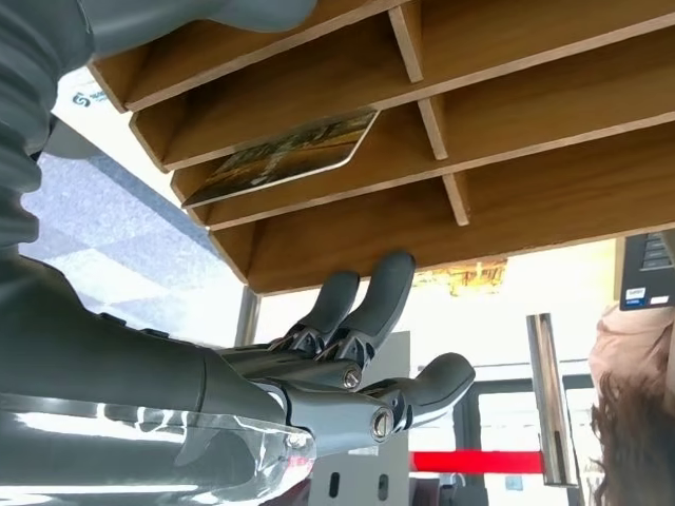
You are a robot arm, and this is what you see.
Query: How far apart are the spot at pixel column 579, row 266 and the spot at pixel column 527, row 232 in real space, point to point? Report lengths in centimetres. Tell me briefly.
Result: Roughly 34.3 centimetres in a straight line.
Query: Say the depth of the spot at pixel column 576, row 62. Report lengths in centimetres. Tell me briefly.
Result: Its depth is about 14.3 centimetres.
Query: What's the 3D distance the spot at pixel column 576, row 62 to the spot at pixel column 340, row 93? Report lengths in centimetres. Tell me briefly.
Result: Estimated: 7.6 centimetres.
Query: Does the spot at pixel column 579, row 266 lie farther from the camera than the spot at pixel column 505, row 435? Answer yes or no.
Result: no
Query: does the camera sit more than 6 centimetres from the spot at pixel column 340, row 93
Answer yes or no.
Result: yes
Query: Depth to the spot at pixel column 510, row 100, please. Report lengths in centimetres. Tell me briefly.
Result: That's 14.6 centimetres.
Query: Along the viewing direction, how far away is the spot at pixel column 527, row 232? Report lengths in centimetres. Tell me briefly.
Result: Roughly 15.1 centimetres from the viewpoint.
